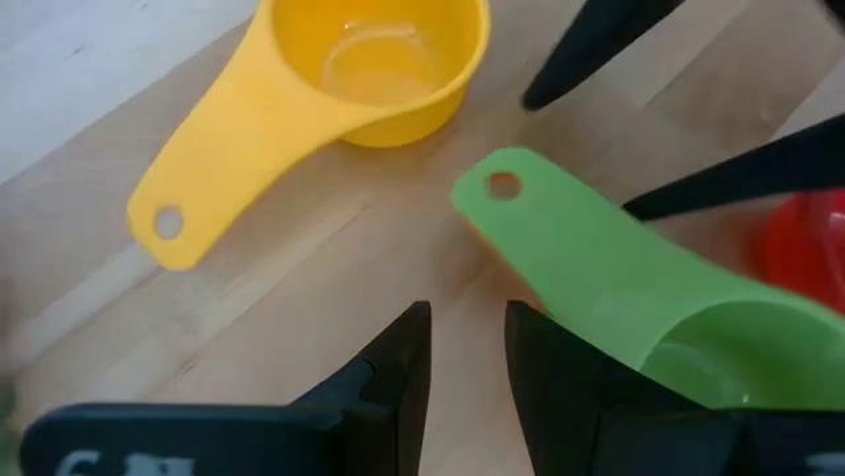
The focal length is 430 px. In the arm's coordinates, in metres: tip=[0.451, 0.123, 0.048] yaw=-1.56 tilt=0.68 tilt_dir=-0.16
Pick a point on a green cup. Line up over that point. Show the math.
Green cup: pixel (741, 344)
Where the gripper would land: (439, 335)
Error right in the image: about 0.089 m
Error up in the image: about -0.006 m
Image right, in the arm's axes = (cos(yaw), sin(yaw)) = (cos(-1.56), sin(-1.56)) = (0.011, -1.000)
Image up, in the arm's axes = (-sin(yaw), cos(yaw)) = (1.000, 0.011)
Move = error right * image right + error up * image up = 0.089 * (0.011, -1.000) + (-0.006) * (1.000, 0.011) = (-0.005, -0.089) m
Goal = tip + move = (0.451, 0.123) + (-0.005, -0.089) = (0.446, 0.034) m
Length of the move = sqrt((-0.005)^2 + (-0.089)^2) = 0.089 m
Already lined up (within 0.02 m)? 0.089 >= 0.02, so no
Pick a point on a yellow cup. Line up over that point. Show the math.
Yellow cup: pixel (350, 70)
Where the gripper would land: (439, 335)
Error right in the image: about -0.037 m
Error up in the image: about 0.101 m
Image right, in the arm's axes = (cos(yaw), sin(yaw)) = (cos(-1.56), sin(-1.56)) = (0.011, -1.000)
Image up, in the arm's axes = (-sin(yaw), cos(yaw)) = (1.000, 0.011)
Move = error right * image right + error up * image up = -0.037 * (0.011, -1.000) + 0.101 * (1.000, 0.011) = (0.101, 0.038) m
Goal = tip + move = (0.451, 0.123) + (0.101, 0.038) = (0.552, 0.161) m
Length of the move = sqrt(0.101^2 + 0.038^2) = 0.108 m
Already lined up (within 0.02 m)? 0.108 >= 0.02, so no
